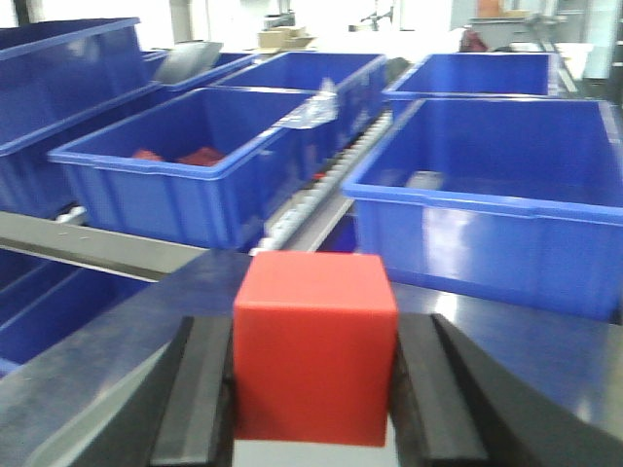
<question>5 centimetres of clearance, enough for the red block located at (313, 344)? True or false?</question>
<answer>true</answer>
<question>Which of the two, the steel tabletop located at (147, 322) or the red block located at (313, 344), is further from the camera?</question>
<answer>steel tabletop</answer>
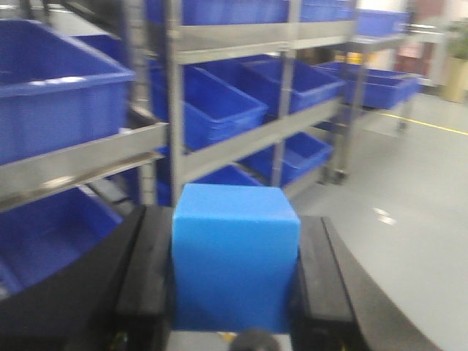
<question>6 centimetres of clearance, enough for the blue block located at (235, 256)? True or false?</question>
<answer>true</answer>
